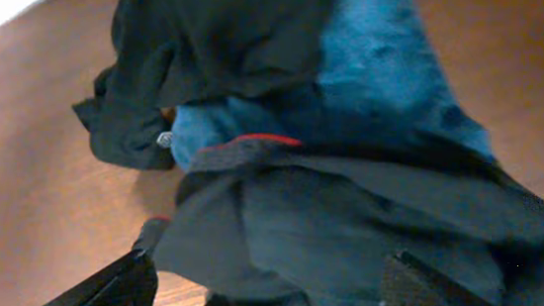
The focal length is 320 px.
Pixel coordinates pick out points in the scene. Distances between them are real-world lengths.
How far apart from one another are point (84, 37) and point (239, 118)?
0.252m

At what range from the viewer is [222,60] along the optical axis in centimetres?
24.9

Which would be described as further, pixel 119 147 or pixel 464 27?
pixel 119 147

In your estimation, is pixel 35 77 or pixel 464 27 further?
pixel 35 77

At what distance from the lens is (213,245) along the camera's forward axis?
0.220m

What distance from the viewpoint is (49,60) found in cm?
39.8

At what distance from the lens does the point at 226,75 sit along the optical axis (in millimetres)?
252

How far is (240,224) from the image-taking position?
8.27 inches

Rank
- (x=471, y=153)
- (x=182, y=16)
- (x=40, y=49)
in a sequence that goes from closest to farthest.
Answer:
1. (x=182, y=16)
2. (x=471, y=153)
3. (x=40, y=49)

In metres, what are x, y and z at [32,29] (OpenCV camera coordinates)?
(-0.311, -0.160, 0.405)

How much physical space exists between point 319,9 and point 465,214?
0.566ft

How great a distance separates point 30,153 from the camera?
0.401m

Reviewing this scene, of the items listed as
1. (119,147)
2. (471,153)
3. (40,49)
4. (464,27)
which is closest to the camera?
(471,153)

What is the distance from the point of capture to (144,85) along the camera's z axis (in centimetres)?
31.0

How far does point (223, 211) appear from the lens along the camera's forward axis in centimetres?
21.3

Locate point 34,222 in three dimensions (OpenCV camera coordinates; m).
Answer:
(-0.300, 0.087, 0.398)

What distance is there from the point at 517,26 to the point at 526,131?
0.097 meters

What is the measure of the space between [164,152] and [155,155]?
0.037 feet

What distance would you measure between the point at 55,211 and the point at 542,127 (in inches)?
20.88

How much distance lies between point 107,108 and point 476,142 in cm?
34.7

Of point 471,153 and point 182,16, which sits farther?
point 471,153

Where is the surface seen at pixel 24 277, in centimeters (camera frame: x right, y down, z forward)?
(-31.3, 15.8, 39.9)

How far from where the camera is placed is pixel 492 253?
0.208m
